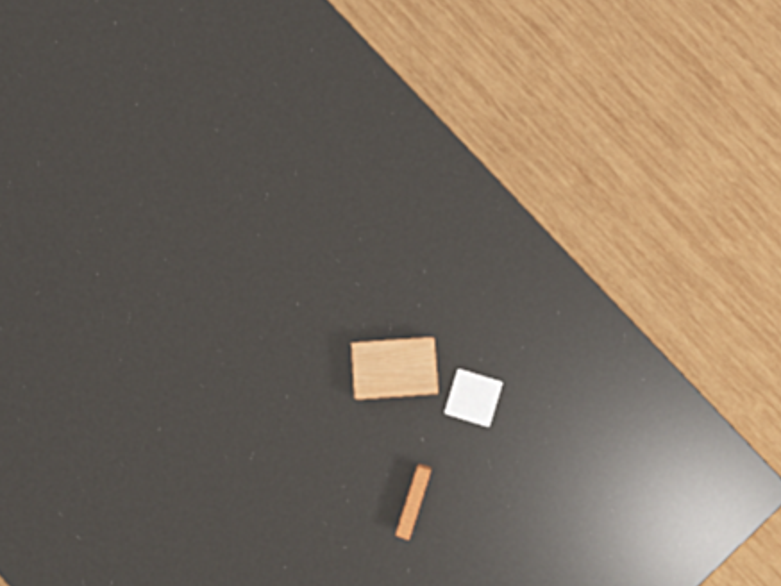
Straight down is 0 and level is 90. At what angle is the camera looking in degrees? 10 deg
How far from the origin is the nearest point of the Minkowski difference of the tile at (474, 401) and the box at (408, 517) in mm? 57 mm
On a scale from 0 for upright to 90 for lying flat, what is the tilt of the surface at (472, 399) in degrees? 90 deg
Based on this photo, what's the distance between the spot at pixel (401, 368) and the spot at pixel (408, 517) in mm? 144 mm
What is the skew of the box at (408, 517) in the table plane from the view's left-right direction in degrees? 72 deg
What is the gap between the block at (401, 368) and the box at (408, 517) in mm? 70 mm
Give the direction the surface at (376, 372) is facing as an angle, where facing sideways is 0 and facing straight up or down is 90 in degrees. 90 deg
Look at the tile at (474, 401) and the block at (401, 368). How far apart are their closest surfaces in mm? 13 mm
